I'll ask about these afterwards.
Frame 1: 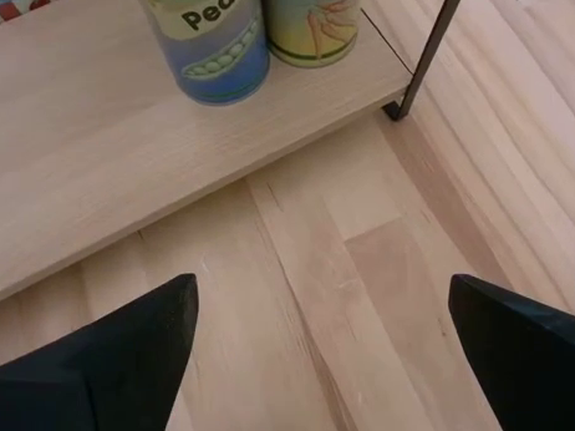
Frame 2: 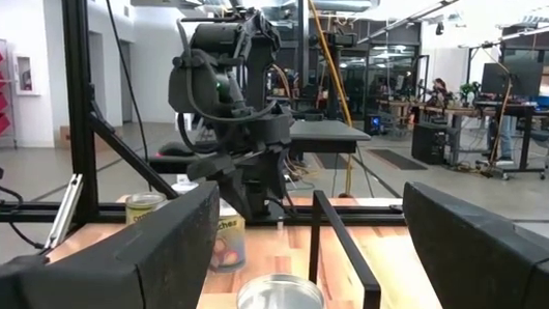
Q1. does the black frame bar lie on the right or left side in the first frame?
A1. Right.

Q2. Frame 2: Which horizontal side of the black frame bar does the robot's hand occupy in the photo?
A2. Left.

